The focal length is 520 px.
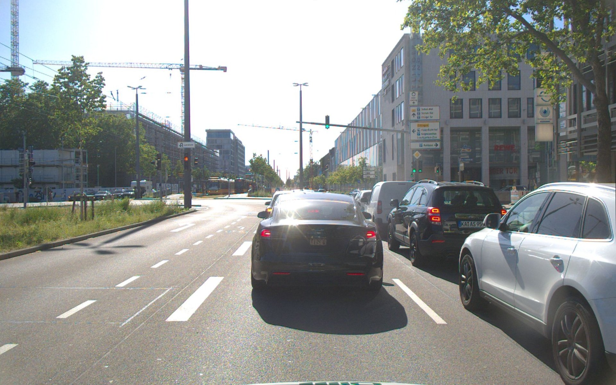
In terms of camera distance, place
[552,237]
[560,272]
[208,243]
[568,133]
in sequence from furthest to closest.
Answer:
[568,133]
[208,243]
[552,237]
[560,272]

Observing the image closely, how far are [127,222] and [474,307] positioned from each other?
601 inches

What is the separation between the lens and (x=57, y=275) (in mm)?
8990

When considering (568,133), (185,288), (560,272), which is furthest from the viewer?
(568,133)

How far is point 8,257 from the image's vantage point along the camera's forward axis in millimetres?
10596

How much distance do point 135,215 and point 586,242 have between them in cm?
1851

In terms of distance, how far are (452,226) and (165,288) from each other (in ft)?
17.5

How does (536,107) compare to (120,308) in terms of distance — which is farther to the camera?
(536,107)

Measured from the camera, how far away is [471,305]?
6.82 meters

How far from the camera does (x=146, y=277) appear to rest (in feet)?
29.1

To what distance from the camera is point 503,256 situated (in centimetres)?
579

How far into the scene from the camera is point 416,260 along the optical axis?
1068 centimetres

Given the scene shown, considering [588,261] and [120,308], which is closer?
[588,261]

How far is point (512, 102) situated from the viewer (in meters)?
69.3

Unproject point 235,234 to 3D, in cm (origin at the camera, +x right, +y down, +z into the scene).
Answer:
(-256, 142, 1695)

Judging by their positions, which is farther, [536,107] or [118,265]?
[536,107]

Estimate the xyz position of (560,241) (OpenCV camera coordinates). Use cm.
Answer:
(223, 44, 467)

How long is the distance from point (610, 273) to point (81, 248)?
11.9 metres

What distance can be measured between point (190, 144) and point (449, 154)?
4383 cm

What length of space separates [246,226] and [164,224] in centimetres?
345

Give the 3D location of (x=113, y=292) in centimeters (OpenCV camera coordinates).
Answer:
(-292, 144, 759)

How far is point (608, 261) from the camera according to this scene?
387 cm

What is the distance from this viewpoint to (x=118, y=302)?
6.99 meters
